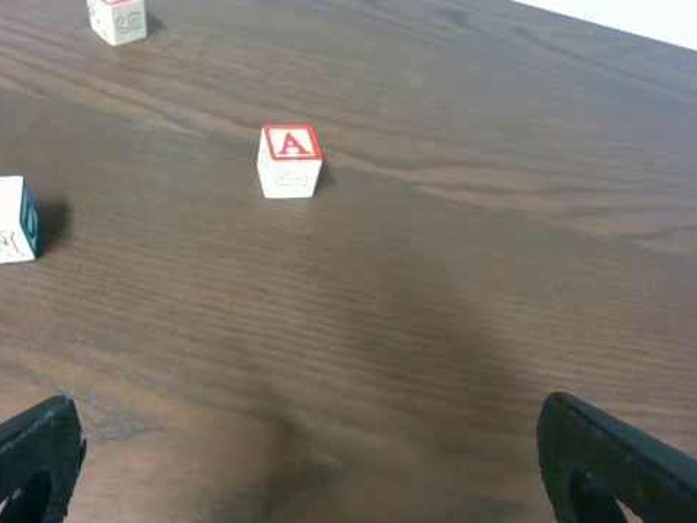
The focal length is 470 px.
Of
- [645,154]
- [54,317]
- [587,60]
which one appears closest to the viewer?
[54,317]

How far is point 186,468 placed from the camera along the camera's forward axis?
0.18m

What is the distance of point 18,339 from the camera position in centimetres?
19.0

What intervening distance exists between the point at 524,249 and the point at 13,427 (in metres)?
0.29

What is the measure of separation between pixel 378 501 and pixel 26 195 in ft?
0.68

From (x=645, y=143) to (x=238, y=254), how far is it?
0.36 meters

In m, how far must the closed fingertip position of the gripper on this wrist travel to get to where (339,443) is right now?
0.12

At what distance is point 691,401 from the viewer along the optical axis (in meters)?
0.27

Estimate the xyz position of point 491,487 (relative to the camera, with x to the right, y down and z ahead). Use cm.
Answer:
(6.1, 9.8, 21.0)

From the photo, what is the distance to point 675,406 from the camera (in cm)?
26.4

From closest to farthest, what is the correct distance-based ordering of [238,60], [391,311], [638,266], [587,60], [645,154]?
[391,311], [638,266], [238,60], [645,154], [587,60]

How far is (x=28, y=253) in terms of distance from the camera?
0.678 feet

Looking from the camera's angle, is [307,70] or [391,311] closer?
[391,311]

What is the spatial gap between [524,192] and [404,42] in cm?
18.3

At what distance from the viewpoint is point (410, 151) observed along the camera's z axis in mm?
333

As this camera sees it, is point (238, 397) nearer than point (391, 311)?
Yes

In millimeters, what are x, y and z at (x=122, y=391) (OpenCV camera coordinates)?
(-95, 55, 190)

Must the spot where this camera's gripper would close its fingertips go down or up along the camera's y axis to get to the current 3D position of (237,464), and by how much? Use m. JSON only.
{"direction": "down", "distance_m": 0.047}

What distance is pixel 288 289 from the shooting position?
241mm

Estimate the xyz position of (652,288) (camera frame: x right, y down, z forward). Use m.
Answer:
(0.190, 0.017, 0.314)

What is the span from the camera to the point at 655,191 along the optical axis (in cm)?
37.9

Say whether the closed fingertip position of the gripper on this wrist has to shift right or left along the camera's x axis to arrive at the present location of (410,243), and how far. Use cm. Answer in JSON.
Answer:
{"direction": "right", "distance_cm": 4.5}

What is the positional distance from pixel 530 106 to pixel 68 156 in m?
0.35

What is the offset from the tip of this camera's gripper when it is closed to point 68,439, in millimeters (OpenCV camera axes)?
(-46, 1, -6)

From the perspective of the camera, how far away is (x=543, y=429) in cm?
9.6

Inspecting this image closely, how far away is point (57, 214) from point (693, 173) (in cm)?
46.7
